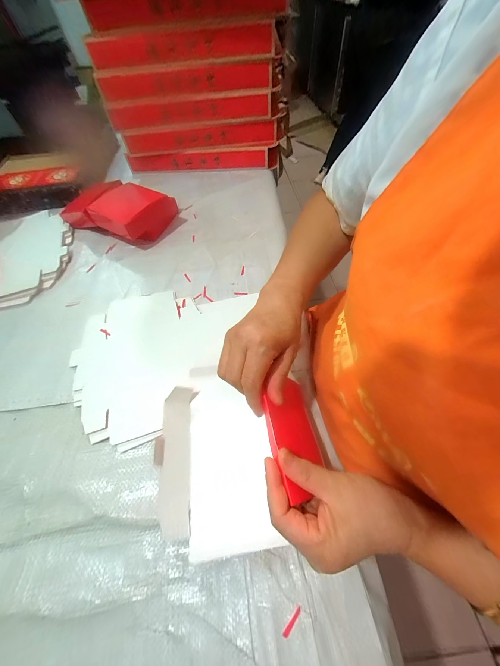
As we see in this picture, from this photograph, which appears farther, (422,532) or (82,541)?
(82,541)

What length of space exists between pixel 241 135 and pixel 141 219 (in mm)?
397

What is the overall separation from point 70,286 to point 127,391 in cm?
29.6

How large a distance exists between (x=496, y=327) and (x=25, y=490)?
1.618 feet

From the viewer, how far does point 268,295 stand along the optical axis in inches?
12.10

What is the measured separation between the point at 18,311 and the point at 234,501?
528 millimetres

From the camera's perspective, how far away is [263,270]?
533 mm

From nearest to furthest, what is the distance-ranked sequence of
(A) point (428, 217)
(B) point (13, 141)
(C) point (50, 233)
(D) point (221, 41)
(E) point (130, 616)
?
(A) point (428, 217) < (E) point (130, 616) < (D) point (221, 41) < (C) point (50, 233) < (B) point (13, 141)

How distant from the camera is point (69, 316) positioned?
48.7cm

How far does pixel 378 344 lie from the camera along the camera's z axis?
193mm

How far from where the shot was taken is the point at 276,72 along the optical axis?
655mm

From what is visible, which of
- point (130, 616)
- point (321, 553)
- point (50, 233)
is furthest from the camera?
point (50, 233)

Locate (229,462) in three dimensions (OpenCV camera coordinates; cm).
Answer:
(-2.7, 17.4, 34.2)

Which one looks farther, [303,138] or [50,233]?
[303,138]

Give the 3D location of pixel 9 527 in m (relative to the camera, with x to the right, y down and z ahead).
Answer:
(-0.287, 0.232, 0.304)

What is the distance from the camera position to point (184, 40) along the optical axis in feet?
1.81

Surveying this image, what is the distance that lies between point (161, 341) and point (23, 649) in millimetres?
357

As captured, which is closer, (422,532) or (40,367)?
(422,532)

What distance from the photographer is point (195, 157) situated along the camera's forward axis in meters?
0.74

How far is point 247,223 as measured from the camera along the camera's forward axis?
2.043ft

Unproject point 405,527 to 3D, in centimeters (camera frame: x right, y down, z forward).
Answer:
(12.6, 15.9, 20.7)

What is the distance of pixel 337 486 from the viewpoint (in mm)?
215

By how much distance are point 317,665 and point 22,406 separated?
48.2 cm
